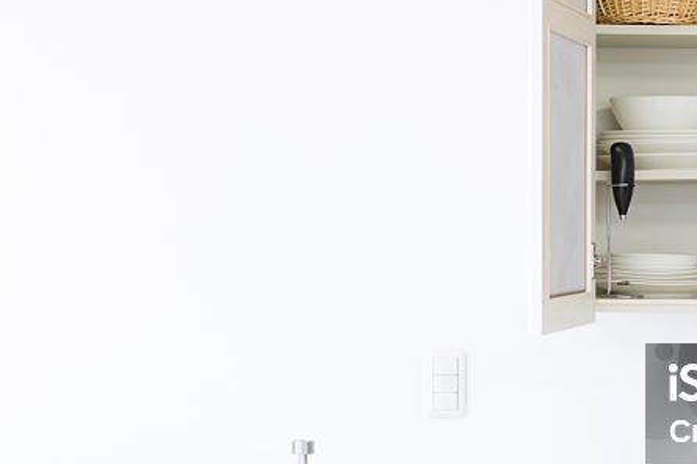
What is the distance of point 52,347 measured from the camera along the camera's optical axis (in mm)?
2822

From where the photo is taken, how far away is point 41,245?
2824 millimetres

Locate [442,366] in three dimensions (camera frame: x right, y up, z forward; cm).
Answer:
(19, -26, 273)

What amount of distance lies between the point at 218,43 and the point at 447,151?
50 centimetres

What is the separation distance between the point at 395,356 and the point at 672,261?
597 mm

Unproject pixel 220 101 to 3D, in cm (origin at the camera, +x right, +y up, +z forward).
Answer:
(-25, 26, 278)

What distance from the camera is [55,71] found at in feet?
9.24

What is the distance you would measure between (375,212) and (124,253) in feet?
1.65

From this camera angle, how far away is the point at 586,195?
2367mm

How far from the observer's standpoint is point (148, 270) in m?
2.80

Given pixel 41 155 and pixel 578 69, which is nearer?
pixel 578 69

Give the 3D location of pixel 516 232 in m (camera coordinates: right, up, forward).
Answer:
(0.33, 0.00, 2.72)

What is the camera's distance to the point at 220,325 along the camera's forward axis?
2791 mm

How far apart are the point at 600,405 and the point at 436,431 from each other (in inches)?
13.0

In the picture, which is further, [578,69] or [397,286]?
[397,286]

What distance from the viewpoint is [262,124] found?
277 cm

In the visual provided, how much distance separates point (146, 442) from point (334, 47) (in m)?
0.87

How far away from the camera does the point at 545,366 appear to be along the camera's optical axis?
2.73 meters

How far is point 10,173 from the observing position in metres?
2.83

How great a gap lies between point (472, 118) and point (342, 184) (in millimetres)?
288
